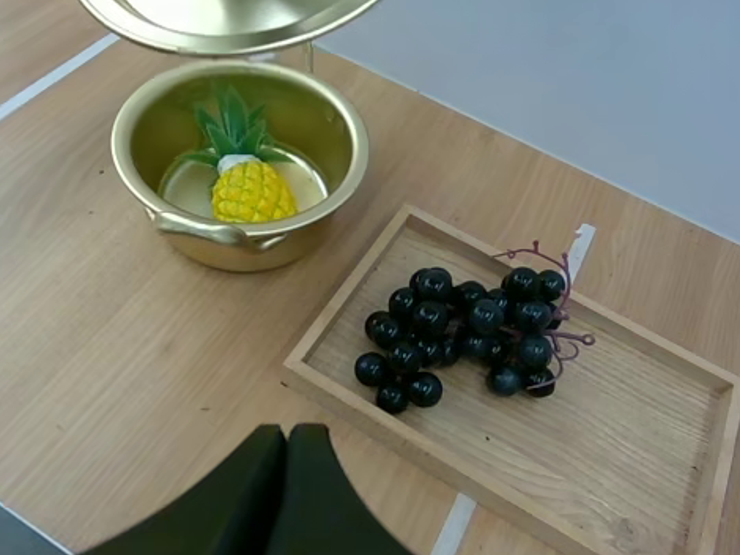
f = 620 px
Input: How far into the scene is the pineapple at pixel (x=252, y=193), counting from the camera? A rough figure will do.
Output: 39cm
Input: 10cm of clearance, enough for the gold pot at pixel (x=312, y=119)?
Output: No
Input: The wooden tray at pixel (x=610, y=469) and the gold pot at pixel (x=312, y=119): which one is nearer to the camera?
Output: The wooden tray
